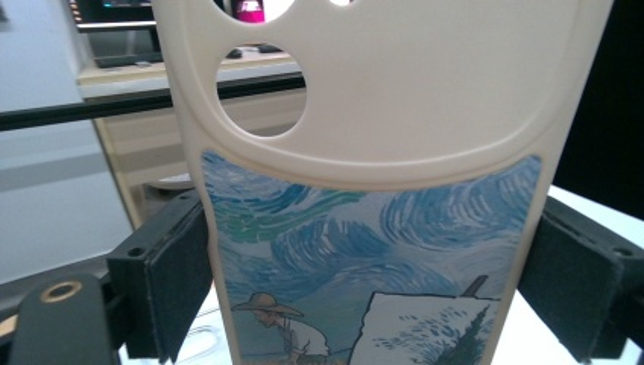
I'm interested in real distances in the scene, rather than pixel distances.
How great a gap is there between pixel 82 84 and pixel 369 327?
1.305 metres

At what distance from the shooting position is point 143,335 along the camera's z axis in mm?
64

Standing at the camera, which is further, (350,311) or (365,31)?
(350,311)

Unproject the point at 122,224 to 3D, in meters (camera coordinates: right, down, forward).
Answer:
(-0.793, 0.166, 1.295)

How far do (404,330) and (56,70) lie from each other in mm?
1307

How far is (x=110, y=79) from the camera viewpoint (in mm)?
1098

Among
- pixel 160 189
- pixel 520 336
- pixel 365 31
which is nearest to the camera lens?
pixel 365 31

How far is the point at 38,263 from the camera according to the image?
46.97 inches

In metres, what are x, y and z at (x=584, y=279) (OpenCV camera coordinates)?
(0.051, 0.019, 0.063)

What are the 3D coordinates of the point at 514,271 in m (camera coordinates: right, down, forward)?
(0.045, 0.021, 0.077)

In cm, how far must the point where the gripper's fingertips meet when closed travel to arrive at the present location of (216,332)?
28.0

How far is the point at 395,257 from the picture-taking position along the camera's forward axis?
0.074 metres

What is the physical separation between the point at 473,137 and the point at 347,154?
2.4cm

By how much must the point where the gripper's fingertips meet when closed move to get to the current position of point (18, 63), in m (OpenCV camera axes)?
(-0.902, -0.358, 0.849)

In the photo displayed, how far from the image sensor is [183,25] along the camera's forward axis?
59 millimetres

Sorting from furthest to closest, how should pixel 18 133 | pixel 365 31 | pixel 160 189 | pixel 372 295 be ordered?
pixel 160 189
pixel 18 133
pixel 372 295
pixel 365 31

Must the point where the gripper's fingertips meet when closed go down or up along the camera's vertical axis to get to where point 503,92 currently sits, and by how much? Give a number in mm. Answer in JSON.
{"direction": "up", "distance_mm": 24}

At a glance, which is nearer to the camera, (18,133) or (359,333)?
(359,333)

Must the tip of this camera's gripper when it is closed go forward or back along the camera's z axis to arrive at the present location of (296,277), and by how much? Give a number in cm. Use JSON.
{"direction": "back", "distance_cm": 3.8}

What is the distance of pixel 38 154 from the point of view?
42.30 inches

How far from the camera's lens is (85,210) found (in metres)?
1.205

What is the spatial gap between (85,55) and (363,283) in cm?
170.6

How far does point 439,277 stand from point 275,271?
0.038m

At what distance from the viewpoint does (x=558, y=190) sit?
0.555m

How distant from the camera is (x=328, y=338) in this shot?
0.083 metres

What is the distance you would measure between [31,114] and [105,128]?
14.38 inches
